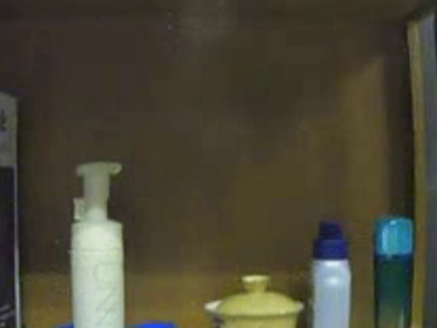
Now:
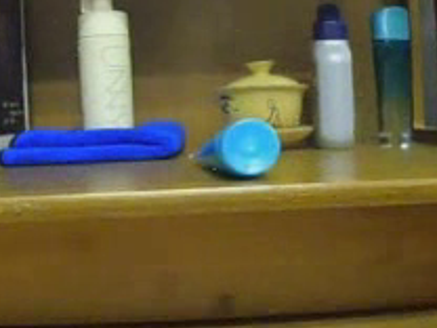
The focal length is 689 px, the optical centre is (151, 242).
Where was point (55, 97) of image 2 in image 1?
[49, 291]
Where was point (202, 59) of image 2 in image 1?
[199, 254]
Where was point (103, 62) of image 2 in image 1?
[96, 278]
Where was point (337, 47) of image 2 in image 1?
[336, 268]
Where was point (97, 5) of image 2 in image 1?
[91, 214]
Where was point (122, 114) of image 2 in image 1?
out of view
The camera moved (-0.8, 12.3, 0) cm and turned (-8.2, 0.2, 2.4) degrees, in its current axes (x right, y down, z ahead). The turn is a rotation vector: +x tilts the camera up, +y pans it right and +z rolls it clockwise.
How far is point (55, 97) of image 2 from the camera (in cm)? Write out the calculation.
Match in image 1: (49, 291)
Lens distortion: too large to triangulate
Estimated depth ≈ 66.2 cm
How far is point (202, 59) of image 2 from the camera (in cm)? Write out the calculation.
Match in image 1: (199, 254)
Lens distortion: too large to triangulate
Estimated depth ≈ 65.9 cm
